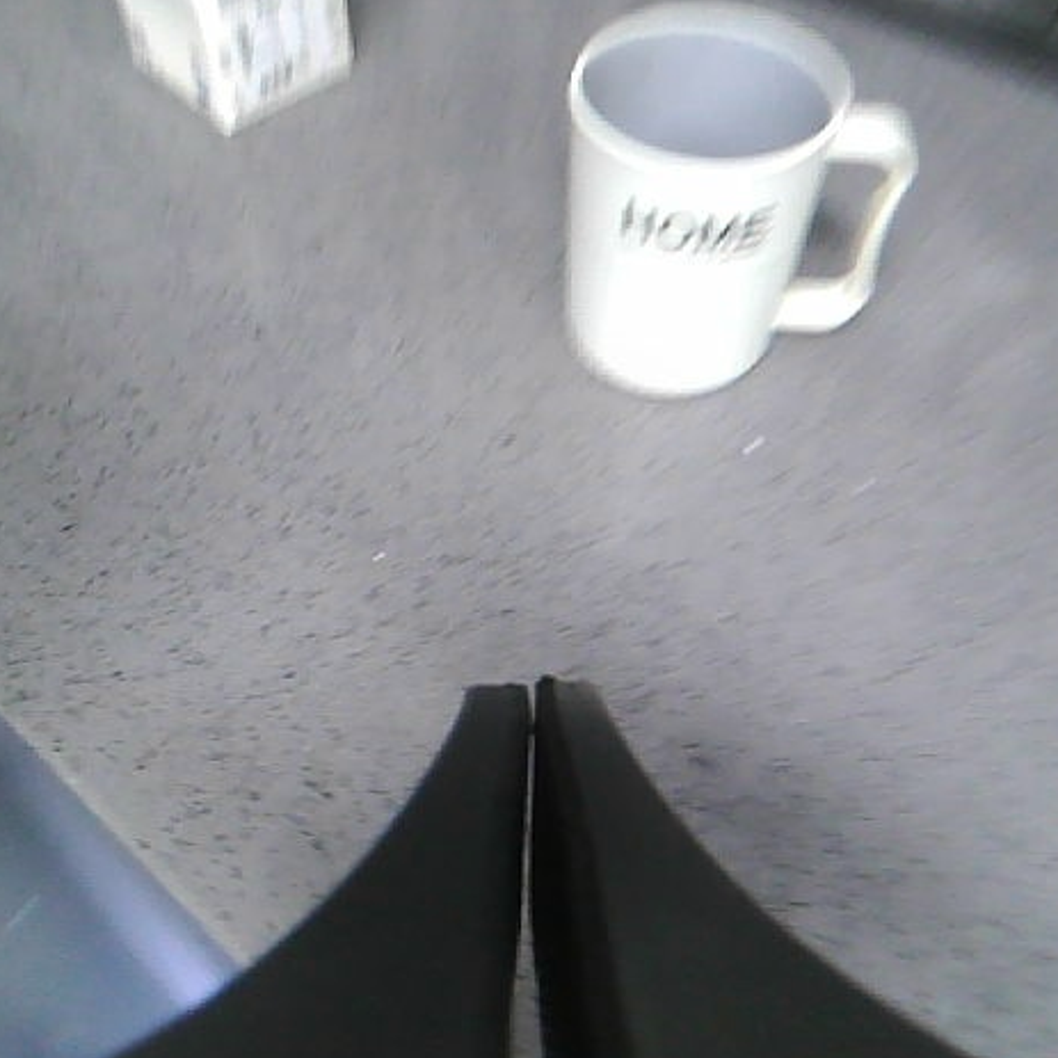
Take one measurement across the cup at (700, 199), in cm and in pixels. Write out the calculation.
Actual size ~ 11.3 cm
Opposite edges: (570, 198), (899, 202)
Apparent size = sqrt((899 - 570)**2 + (202 - 198)**2) = 329 px
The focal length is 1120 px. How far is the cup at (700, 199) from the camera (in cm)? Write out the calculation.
Depth = focal length * actual size / apparent size = 1120 * 11.3 / 329 = 38.5 cm
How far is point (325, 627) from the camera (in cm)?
34.1
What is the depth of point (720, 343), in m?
0.384
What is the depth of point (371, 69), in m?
0.513
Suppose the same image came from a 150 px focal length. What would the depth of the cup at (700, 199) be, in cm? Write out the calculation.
Depth = focal length * actual size / apparent size = 150 * 11.3 / 329 = 5.2 cm
